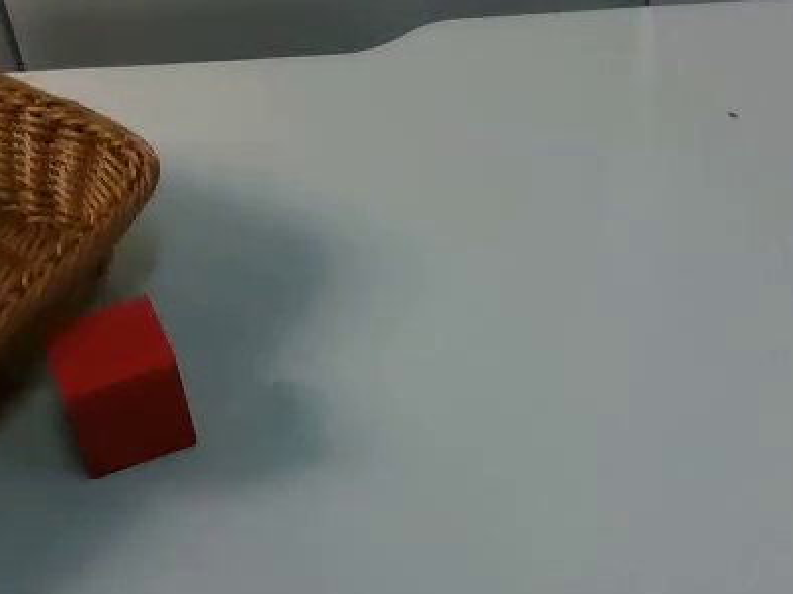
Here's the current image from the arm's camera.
Operator: If you ran np.fliplr on the photo, which side would the basket near (21, 106) appear on, left or right?
Robot: right
Operator: If this photo were mirrored left to right, would the basket near (21, 106) end up on the right half?
Robot: yes
